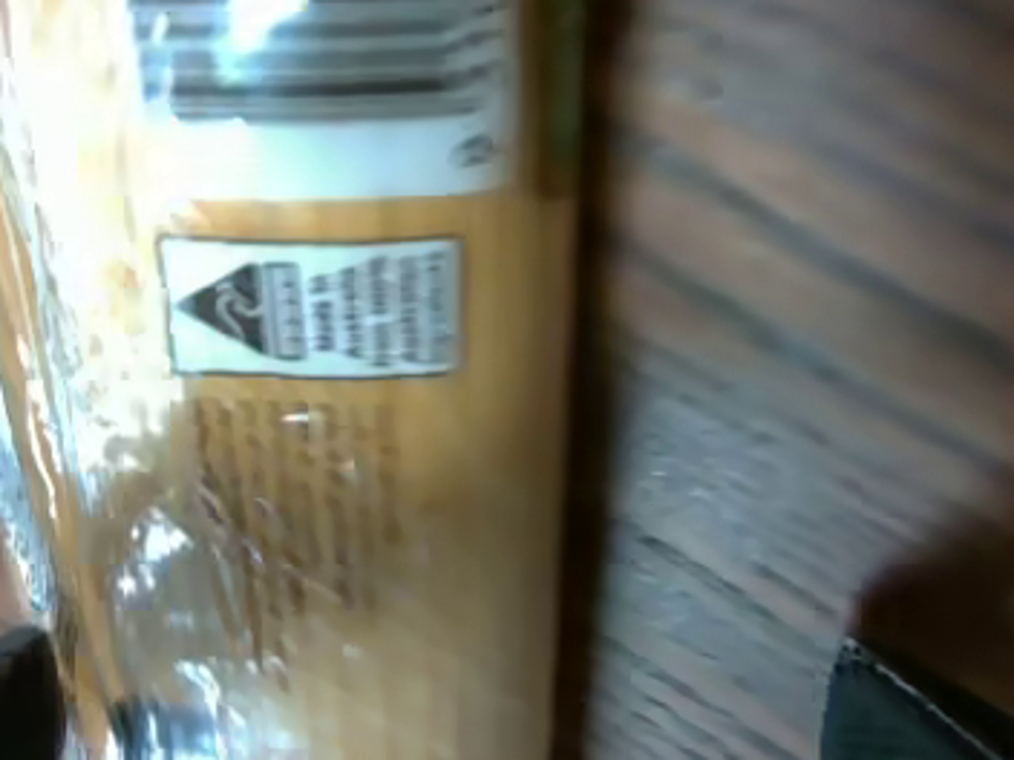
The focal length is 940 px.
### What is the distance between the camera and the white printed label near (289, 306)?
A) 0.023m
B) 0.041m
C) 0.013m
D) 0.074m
D) 0.074m

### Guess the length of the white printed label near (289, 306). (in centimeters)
2.3cm

